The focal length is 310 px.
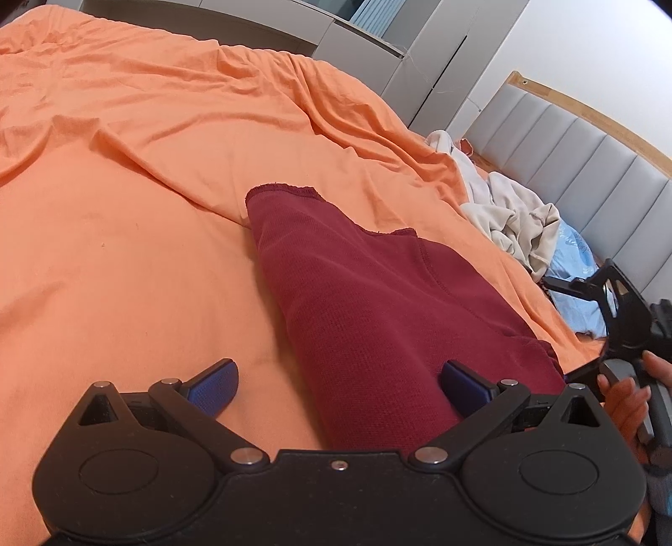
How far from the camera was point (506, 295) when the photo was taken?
406mm

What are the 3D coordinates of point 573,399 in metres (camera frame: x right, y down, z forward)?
(0.074, 0.034, 0.075)

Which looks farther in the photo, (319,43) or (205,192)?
(319,43)

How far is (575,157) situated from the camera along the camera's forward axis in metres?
0.884

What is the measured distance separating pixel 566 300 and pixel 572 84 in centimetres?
142.4

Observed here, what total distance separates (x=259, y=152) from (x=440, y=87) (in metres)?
1.789

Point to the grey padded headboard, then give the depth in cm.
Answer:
(588, 168), 83.7 cm

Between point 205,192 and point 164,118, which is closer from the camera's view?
point 205,192

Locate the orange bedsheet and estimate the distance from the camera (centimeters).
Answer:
(146,210), 21.0 centimeters

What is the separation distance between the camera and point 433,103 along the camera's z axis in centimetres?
167.8

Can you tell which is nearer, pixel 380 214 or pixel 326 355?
pixel 326 355

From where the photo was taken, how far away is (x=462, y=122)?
1.742 metres

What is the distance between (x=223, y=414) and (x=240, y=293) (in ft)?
0.285

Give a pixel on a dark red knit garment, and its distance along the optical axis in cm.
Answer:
(378, 303), 16.3 cm

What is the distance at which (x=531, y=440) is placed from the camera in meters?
0.058

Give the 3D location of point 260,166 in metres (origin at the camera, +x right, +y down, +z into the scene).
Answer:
(-0.099, -0.152, 0.357)

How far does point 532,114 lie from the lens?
1.049 metres

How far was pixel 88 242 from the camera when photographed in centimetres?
16.0

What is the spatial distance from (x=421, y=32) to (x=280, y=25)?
80.4cm

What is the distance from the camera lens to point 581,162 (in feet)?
2.826
